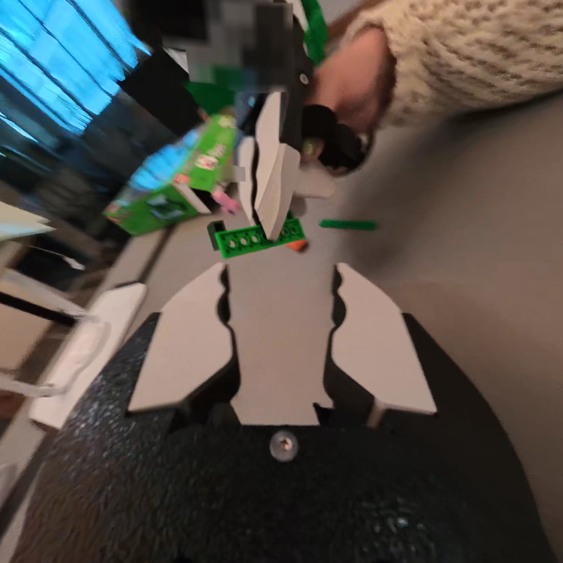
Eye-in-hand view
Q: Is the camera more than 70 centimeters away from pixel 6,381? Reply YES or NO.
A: NO
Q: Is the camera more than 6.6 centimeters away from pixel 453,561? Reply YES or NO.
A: NO
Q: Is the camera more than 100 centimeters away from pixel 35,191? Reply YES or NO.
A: YES
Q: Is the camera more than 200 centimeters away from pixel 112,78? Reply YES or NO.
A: YES
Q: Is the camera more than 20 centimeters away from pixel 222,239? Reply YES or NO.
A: NO
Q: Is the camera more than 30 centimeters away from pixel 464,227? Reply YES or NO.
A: NO
